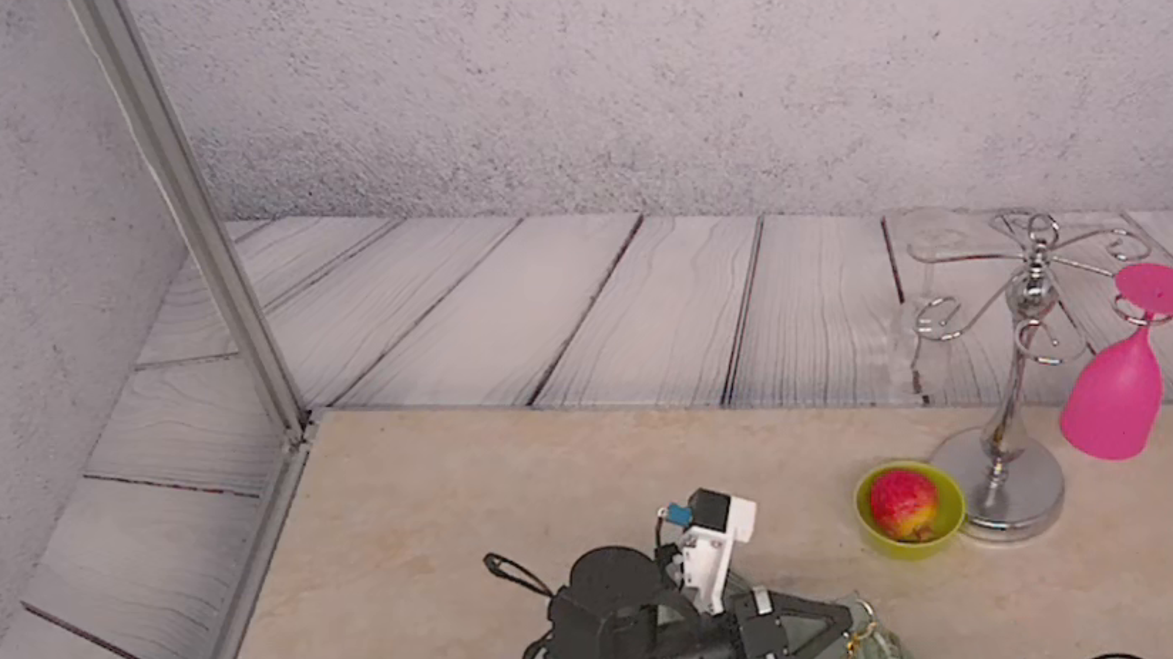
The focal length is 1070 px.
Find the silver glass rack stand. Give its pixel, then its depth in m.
(1002, 481), 1.146 m
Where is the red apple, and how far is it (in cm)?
(904, 501), 107.7 cm
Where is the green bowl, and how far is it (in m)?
(910, 511), 1.068 m
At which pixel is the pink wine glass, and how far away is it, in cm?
(1109, 406), 99.1 cm
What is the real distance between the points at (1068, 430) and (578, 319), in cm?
52.9
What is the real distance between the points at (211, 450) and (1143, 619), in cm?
96.3
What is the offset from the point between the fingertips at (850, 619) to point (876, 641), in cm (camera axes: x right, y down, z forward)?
2.1, 1.8, 1.6
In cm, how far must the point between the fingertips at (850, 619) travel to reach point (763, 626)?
7.8
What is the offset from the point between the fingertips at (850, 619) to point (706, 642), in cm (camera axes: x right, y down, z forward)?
-10.4, 0.8, -5.9
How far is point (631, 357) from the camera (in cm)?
121.6
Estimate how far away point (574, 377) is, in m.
1.241
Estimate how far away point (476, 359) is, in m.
1.218
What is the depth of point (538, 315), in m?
1.178
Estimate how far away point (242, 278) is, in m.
1.121
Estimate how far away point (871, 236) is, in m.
1.089
